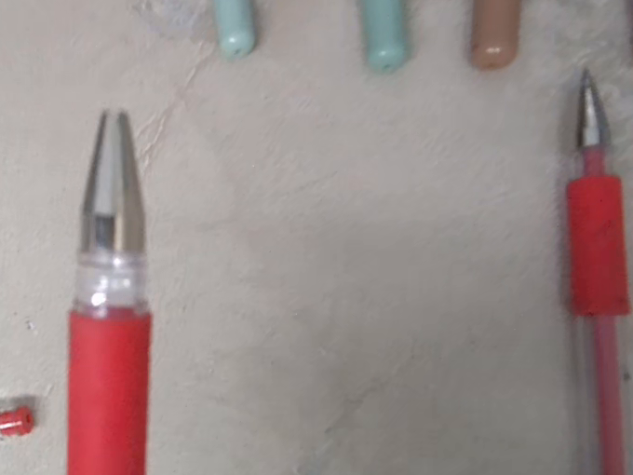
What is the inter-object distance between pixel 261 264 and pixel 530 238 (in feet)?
0.21

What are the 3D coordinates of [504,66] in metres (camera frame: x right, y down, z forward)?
(0.042, -0.039, 0.187)

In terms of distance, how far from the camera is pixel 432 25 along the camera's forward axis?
19.3 cm

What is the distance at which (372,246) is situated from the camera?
0.18m

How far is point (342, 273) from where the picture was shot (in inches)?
6.99

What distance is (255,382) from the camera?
0.563ft

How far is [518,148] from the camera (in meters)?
0.18

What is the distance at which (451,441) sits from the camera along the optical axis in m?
0.17

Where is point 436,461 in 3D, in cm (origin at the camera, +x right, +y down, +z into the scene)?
(2.6, 5.1, 16.7)

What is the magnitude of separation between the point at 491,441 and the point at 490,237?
46mm

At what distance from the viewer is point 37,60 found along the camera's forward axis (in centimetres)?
19.7

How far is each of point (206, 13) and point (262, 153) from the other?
1.83 inches

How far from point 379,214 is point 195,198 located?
50mm

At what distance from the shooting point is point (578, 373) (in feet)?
0.56

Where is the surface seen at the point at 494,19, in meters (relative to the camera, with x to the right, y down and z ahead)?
(0.040, -0.050, 0.184)

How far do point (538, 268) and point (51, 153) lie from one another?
0.447ft

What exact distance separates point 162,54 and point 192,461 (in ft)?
0.38

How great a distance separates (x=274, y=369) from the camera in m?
0.17
